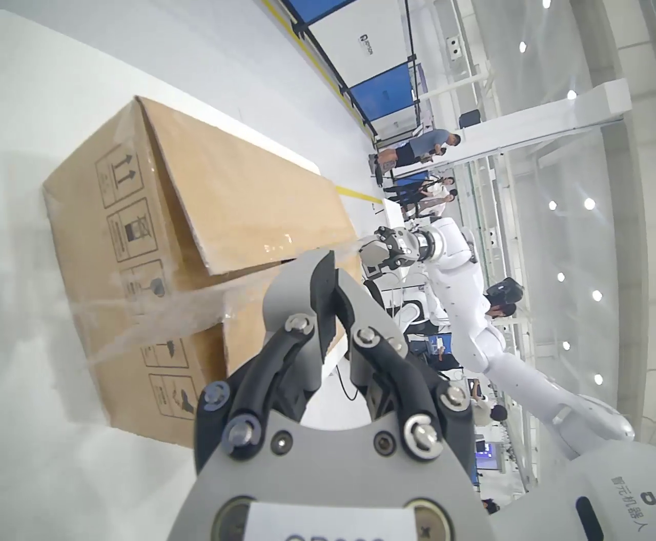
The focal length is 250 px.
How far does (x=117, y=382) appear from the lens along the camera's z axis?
0.632ft

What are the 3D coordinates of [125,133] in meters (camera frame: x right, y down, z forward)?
(-0.128, -0.084, 0.141)

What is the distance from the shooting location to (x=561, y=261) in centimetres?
481.8

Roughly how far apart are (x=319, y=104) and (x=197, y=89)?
1849 millimetres

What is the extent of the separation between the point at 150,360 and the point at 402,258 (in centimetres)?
37.9

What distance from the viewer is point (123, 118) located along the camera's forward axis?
141 mm

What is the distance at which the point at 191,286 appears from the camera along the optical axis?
0.15 metres

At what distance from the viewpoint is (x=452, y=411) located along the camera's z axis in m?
0.07

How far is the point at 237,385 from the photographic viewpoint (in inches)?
2.94

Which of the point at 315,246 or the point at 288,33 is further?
the point at 288,33

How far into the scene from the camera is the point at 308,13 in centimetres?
222.2

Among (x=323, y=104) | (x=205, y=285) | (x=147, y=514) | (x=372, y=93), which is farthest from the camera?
(x=372, y=93)

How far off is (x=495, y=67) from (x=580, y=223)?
3.45 m

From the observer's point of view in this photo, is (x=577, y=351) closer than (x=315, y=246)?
No

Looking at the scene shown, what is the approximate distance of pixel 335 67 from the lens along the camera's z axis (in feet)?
10.08

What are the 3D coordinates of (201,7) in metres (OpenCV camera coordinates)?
(-0.749, -1.469, 1.238)

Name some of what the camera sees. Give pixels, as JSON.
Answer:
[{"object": "box", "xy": [194, 245]}]

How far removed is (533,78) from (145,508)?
22.102 ft
